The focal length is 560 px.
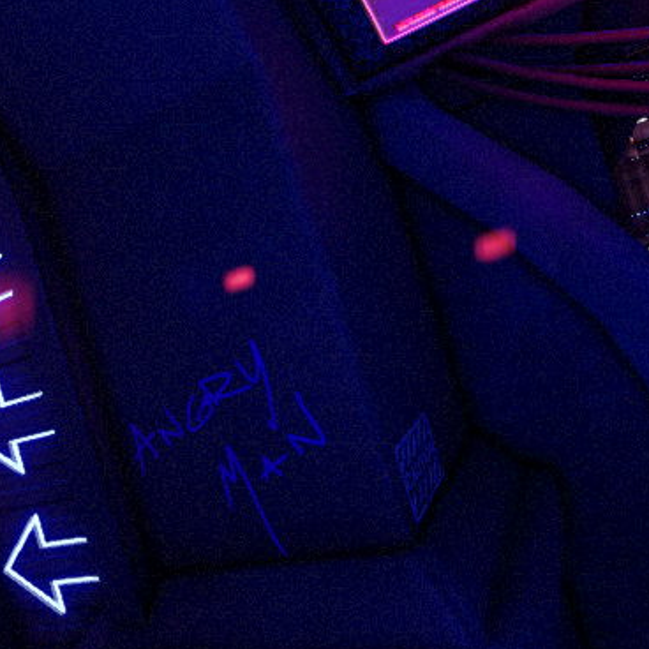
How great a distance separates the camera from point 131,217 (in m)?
4.91

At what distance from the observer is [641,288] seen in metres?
5.22

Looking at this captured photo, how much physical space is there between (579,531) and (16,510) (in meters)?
5.91

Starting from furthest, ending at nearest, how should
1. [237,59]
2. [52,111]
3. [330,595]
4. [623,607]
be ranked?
[623,607]
[52,111]
[330,595]
[237,59]

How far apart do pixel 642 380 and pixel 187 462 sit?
14.1 feet

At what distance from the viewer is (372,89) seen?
562 centimetres

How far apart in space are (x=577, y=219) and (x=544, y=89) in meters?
2.51

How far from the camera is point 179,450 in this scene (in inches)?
203

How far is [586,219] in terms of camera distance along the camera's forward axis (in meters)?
5.43

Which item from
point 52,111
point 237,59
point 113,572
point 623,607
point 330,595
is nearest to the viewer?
point 237,59

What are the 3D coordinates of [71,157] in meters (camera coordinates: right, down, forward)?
(-2.27, -1.53, 5.06)

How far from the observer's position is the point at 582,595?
639 centimetres

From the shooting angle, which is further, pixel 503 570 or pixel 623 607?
pixel 623 607

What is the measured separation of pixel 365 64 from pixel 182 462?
13.5ft

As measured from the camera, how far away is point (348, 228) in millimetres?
4774

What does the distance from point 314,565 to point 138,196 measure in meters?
3.37

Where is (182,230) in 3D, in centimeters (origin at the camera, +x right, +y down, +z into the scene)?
(-118, -81, 471)

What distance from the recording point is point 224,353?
476 cm

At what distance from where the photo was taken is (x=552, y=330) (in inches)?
234

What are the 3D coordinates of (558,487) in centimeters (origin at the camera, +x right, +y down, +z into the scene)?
(248, 168, 607)

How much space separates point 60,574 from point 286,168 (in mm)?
4671

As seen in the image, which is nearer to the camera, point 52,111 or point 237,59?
point 237,59

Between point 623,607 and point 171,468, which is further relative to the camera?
point 623,607
